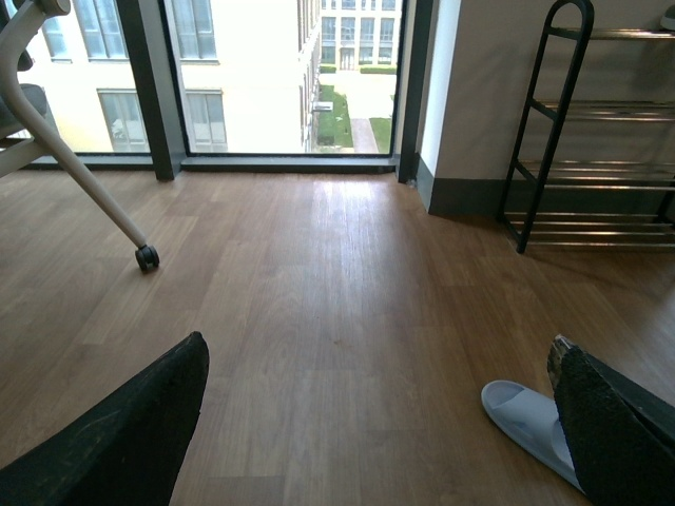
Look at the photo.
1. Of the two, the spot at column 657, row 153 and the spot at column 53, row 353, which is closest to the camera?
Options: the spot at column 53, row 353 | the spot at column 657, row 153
the spot at column 53, row 353
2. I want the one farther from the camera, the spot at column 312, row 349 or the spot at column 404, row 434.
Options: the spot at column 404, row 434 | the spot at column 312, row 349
the spot at column 312, row 349
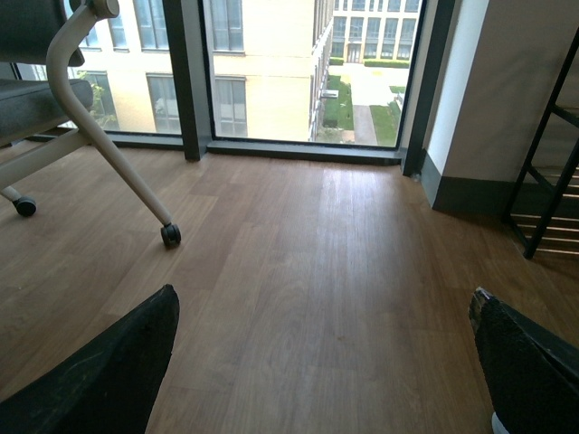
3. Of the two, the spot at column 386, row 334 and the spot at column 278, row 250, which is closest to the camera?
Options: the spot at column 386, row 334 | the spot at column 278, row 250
the spot at column 386, row 334
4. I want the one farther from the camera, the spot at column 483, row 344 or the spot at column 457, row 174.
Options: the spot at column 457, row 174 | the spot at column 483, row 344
the spot at column 457, row 174
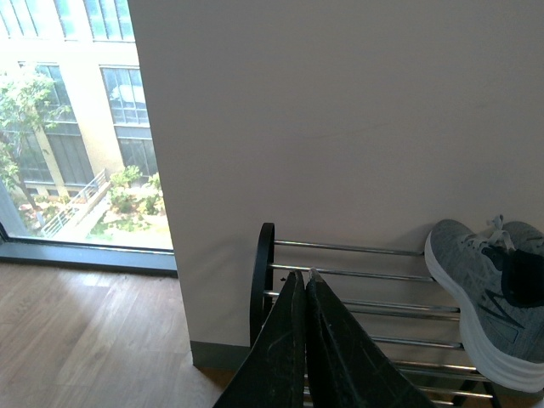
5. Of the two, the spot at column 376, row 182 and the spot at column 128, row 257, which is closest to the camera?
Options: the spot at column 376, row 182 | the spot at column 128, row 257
the spot at column 376, row 182
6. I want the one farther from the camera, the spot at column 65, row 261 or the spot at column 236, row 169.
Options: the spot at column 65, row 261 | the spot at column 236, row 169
the spot at column 65, row 261
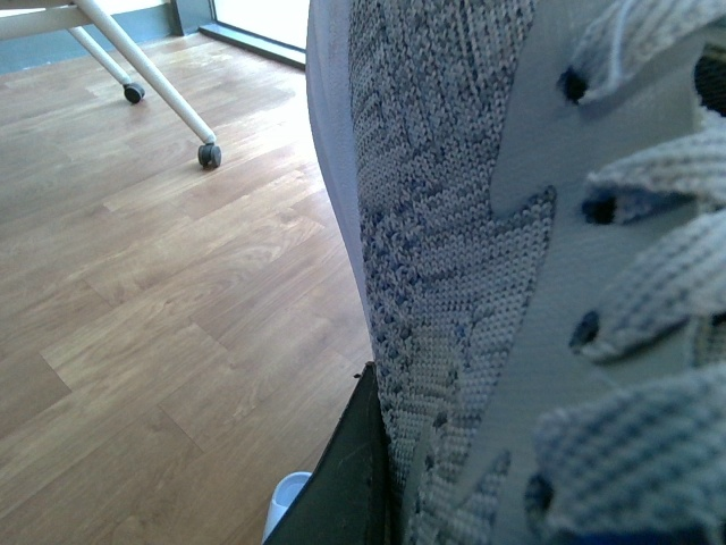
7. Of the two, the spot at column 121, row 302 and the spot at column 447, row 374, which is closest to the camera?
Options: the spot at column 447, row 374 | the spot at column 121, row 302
the spot at column 447, row 374
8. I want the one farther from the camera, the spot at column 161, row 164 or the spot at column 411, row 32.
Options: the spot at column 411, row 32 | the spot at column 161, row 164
the spot at column 161, row 164
